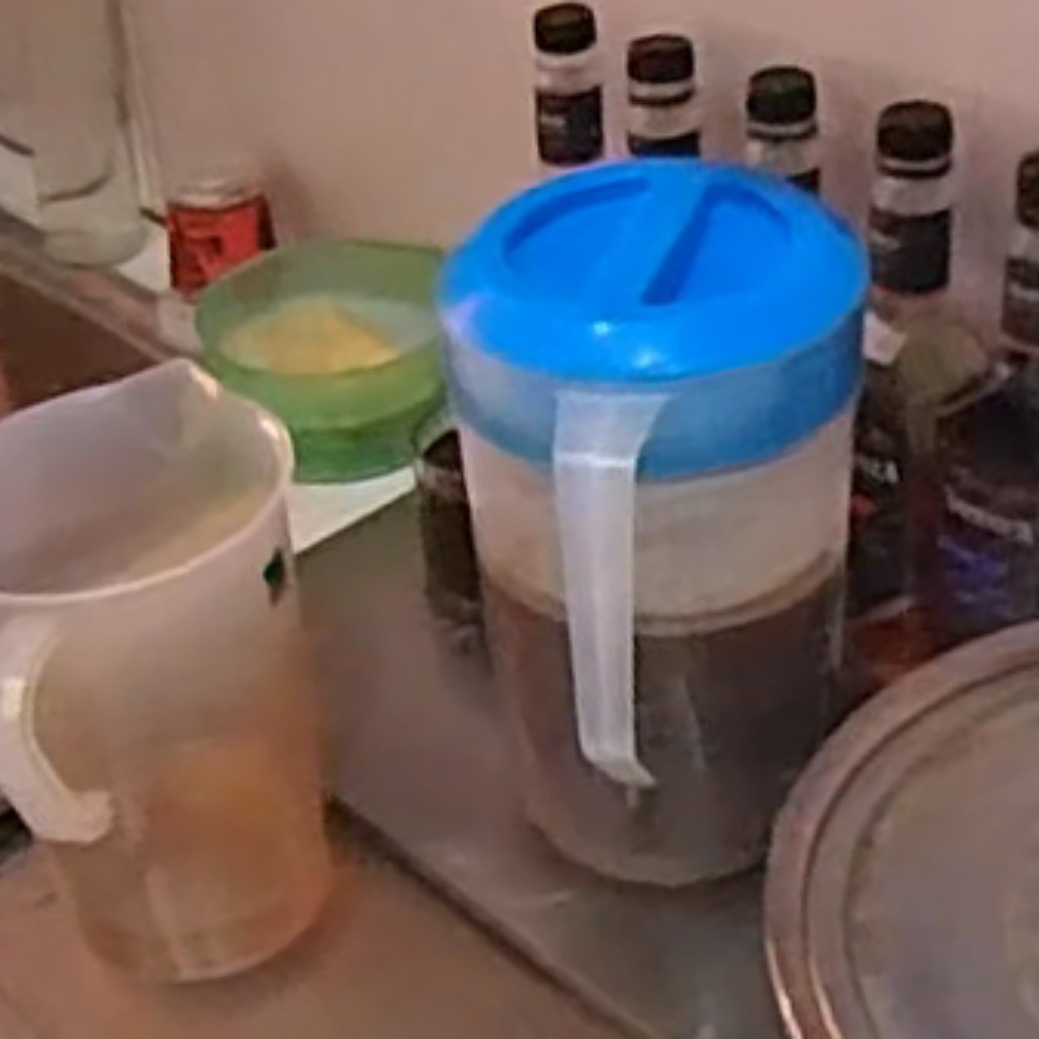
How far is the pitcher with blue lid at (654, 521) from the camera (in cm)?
73.7
